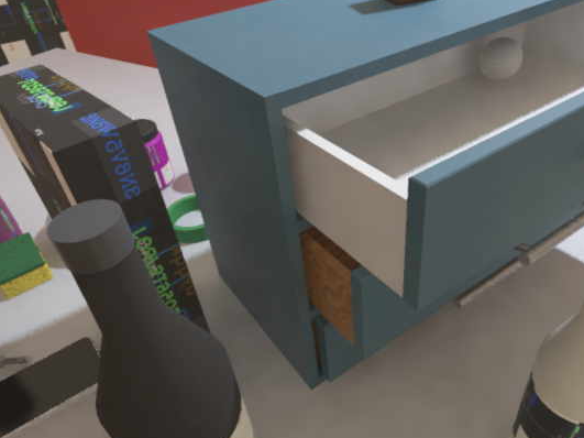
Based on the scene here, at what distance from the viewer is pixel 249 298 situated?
1.711 feet

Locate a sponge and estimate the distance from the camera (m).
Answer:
(18, 265), 0.626 m

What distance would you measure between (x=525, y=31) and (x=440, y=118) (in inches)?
8.09

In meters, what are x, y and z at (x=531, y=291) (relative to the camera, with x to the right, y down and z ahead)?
(0.279, 0.084, 0.523)

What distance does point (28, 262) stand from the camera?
0.629 m

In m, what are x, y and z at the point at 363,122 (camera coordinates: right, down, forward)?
(0.070, -0.093, 0.450)

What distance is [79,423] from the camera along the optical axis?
461mm

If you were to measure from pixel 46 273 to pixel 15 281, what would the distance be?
3.6 centimetres

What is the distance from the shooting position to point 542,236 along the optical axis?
1.408ft

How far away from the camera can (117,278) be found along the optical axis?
20.4cm

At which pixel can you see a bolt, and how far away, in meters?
[6, 361], 0.524 meters

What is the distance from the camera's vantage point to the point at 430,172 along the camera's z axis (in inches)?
8.49

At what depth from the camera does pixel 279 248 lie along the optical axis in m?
0.363

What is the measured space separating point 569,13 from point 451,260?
39.8 cm

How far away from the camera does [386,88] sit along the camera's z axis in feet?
1.514
